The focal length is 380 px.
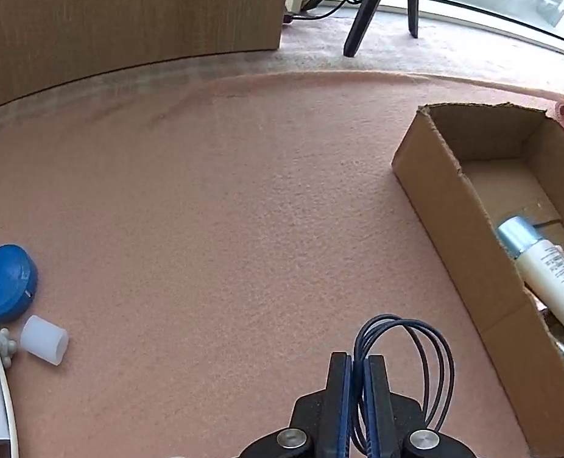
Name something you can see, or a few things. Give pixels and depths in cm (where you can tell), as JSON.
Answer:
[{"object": "white cap", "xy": [44, 341], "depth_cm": 17.7}, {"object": "box", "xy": [452, 192], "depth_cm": 21.8}, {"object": "blue lid", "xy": [6, 283]}]

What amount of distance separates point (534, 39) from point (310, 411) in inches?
32.32

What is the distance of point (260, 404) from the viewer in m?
0.19

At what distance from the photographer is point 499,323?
0.20 meters

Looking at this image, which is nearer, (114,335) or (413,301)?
(114,335)

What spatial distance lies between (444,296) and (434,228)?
0.05 metres

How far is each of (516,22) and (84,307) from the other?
0.83 m

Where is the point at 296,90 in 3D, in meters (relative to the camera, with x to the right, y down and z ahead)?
(0.010, -0.128, 0.330)

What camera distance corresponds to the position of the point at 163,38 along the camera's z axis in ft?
1.07

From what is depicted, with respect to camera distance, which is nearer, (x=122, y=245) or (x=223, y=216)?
(x=122, y=245)

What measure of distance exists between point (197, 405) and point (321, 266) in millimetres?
114

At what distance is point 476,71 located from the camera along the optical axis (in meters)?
0.43

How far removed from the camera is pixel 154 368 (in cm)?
19.0

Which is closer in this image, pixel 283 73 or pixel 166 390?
pixel 166 390

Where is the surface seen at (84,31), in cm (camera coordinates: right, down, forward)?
(-19.8, -18.8, 28.7)

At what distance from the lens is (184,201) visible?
0.25 meters

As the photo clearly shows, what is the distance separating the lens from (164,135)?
0.929ft

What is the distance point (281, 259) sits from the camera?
235 mm
